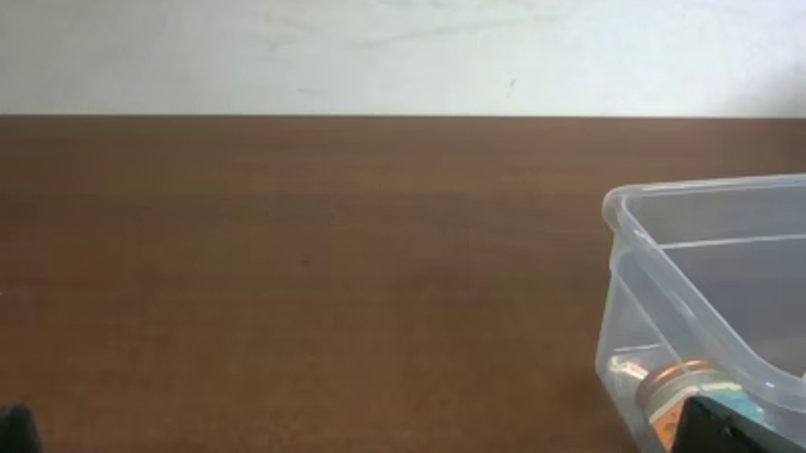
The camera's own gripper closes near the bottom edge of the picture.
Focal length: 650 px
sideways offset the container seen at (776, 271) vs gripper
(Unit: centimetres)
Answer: 21.4 centimetres to the right
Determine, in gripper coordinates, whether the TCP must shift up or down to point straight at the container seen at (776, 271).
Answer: Down
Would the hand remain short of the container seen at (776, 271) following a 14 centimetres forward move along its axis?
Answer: Yes
